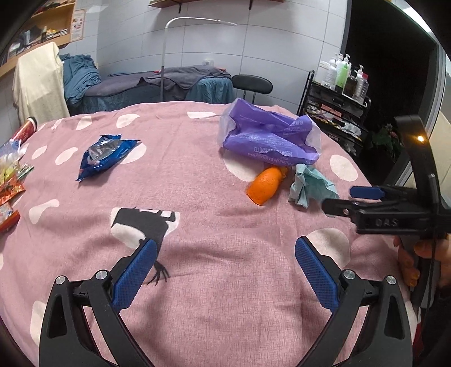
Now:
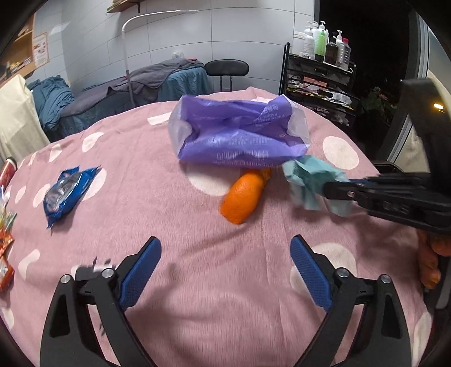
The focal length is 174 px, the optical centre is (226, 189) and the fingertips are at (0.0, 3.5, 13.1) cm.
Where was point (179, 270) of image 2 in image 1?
[217, 223]
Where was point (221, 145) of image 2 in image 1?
[259, 141]
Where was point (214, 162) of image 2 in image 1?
[249, 154]
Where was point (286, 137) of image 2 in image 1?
[304, 146]
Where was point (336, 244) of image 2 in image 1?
[334, 229]
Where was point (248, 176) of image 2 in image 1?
[272, 169]
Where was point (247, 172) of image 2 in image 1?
[270, 167]
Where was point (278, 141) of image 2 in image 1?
[299, 147]
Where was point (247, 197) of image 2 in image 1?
[269, 185]
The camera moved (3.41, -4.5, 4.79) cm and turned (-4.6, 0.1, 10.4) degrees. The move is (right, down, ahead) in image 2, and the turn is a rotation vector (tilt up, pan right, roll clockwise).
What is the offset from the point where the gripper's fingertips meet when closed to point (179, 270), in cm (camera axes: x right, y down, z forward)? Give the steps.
Same point in image 1: (217, 223)
Lens distortion: too large to triangulate
Depth by eye ≈ 12.4 cm
Right of the camera ≈ -3.7 cm
Down from the camera ≈ 6.5 cm
Offset = (right, down, depth) − fingertips = (-3.7, 6.5, 12.4) − (0.0, 3.5, 13.1) = (-3.7, 3.0, -0.7) cm
Is that point where the fingertips would close? no
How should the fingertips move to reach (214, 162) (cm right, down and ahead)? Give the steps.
Same point in image 1: (249, 154)
Lens distortion: small
Corrected for the turn = (249, 154) rotated by (4.6, -0.1, -10.4) degrees = (241, 136)
Shift in x = 241 − 214 = 27 px
Pixels from centre = 241 − 226 = 15 px
Depth = (focal length × move right − pixels from centre × move ahead) ÷ shift = (174 × 3.41 − 15 × 4.79) ÷ 27 = (593.34 − 71.85) ÷ 27 = 521.49 ÷ 27 = 19.3 cm
Right of the camera = (x − centre x) × depth ÷ focal length = (214 − 226) × 19.3 ÷ 174 = -1.3 cm
Down from the camera = (y − centre y) × depth ÷ focal length = (162 − 189) × 19.3 ÷ 174 = -3.0 cm
Offset = (right, down, depth) − fingertips = (-1.3, -3.0, 19.3) − (0.0, 3.5, 13.1) = (-1.3, -6.5, 6.2) cm
Is that point where the fingertips would close? no
